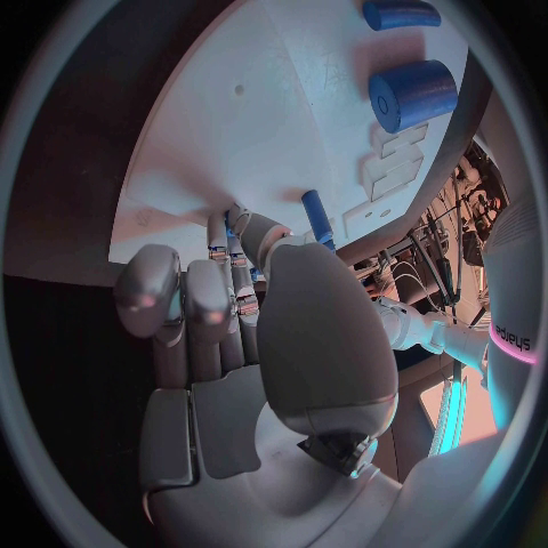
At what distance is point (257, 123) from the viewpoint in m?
0.08

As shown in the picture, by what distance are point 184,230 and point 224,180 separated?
0.07 metres

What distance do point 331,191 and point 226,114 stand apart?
0.427 ft

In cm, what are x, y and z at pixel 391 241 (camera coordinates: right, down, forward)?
(49.4, -10.4, 50.7)

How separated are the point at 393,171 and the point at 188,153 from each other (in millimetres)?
185

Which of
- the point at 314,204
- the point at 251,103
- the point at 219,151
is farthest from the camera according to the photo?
the point at 314,204

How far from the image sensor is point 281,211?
0.17 meters

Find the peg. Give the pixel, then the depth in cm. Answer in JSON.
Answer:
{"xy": [317, 216], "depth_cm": 12.5}

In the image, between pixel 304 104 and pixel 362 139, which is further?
pixel 362 139

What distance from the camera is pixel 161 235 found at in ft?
0.46

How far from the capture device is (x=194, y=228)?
0.15m

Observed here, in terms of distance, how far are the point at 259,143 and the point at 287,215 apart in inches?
3.61

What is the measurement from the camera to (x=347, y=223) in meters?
0.23

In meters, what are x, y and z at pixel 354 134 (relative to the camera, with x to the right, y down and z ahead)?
(0.068, -0.090, 0.094)

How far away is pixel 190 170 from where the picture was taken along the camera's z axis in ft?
0.29

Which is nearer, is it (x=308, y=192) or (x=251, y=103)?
(x=251, y=103)

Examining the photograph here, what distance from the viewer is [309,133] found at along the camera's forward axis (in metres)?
0.09

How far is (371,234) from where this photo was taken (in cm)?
34.8
